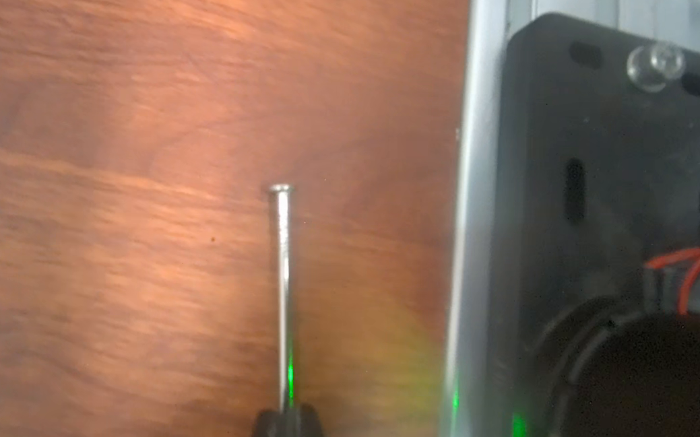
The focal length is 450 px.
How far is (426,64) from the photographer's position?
0.121m

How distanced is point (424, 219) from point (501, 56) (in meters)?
0.049

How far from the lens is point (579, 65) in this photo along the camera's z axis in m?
0.124

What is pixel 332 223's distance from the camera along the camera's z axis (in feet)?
0.361

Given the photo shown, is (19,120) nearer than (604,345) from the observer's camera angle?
Yes

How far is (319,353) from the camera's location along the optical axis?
107 millimetres

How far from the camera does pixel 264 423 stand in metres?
0.091

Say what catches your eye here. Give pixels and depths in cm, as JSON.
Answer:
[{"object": "aluminium rail", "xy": [492, 29], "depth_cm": 12.8}]

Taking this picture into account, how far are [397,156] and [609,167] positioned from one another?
5.3 cm

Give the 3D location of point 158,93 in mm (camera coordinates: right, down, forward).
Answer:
(-45, -28, 100)

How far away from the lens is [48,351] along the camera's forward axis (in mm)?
90

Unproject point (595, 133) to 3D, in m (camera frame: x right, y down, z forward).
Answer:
(0.061, -0.021, 0.123)

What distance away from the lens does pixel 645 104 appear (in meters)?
0.128

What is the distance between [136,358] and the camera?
9.5 cm

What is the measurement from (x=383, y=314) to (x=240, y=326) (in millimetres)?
34

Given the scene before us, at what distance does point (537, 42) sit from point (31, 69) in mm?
125

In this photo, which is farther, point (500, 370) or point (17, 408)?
point (500, 370)
